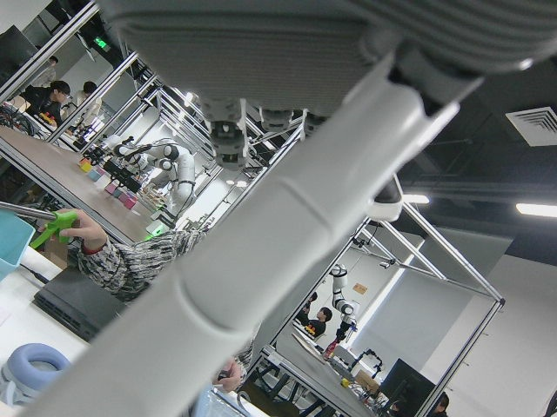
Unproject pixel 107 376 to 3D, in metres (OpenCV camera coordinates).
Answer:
(-0.030, 0.030, 0.071)

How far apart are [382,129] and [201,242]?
0.042 metres

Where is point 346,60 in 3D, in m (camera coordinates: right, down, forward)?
(0.015, -0.033, 0.091)

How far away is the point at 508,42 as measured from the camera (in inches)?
2.70

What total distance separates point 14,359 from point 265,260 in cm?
58.3

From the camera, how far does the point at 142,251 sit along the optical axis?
120.8 centimetres

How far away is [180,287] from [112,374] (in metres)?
0.019

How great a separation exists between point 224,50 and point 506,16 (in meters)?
0.056

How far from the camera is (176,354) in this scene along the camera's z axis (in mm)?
72

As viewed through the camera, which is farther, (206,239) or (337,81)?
(337,81)

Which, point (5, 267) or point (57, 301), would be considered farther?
point (57, 301)

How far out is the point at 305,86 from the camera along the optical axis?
103 millimetres

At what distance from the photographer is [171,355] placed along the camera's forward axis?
2.83 inches

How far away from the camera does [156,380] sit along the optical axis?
7.1 cm

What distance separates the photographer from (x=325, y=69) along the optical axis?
95 mm

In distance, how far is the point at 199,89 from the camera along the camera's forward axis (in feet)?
0.358

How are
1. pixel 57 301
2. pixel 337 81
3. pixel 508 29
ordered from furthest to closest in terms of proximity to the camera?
pixel 57 301 → pixel 337 81 → pixel 508 29

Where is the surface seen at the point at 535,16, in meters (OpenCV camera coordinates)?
(0.042, -0.031, 0.065)

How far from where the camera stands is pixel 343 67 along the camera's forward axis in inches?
3.70

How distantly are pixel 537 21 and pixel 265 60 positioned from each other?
0.053 meters

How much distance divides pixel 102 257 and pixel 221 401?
53.5 cm

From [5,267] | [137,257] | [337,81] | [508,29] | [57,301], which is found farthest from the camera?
[137,257]

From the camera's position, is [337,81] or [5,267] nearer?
[337,81]
